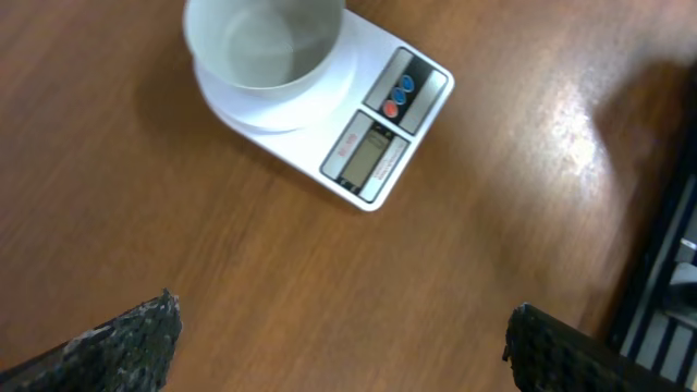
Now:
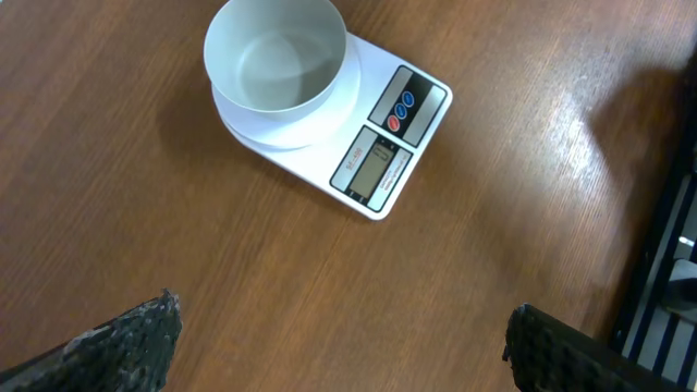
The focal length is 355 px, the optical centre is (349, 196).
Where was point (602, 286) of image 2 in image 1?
[600, 289]
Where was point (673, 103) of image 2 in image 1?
[681, 101]
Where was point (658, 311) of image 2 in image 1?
[657, 315]
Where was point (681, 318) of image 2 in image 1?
[679, 322]
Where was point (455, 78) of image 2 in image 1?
[457, 64]
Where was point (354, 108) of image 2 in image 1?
[349, 90]
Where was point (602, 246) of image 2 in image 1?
[602, 246]
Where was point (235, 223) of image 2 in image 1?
[217, 210]
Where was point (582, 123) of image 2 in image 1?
[586, 117]
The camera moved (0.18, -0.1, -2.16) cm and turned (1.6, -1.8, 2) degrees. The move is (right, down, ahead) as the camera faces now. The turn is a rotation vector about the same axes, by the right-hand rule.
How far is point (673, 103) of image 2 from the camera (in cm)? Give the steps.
Same point in image 1: (681, 101)
Lens distortion: small
Without the rotation = (681, 101) rotated by (-1.6, 1.8, -2) degrees = (696, 97)
Shift in x = 696 − 673 = 23 px
Pixels from centre = 696 − 349 = 347 px
Depth = (focal length × move right − pixels from centre × move ahead) / shift = (355 × 0.18 − 347 × (-2.16)) / 23 = (63.9 − (-749.52)) / 23 = 813.42 / 23 = 35.4 cm
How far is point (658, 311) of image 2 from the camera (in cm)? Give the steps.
Same point in image 1: (657, 315)
Lens distortion: small
Without the rotation = (657, 315) rotated by (-1.6, 1.8, -2) degrees = (685, 318)
Shift in x = 685 − 658 = 27 px
Pixels from centre = 685 − 349 = 336 px
Depth = (focal length × move right − pixels from centre × move ahead) / shift = (355 × 0.18 − 336 × (-2.16)) / 27 = (63.9 − (-725.76)) / 27 = 789.66 / 27 = 29.2 cm
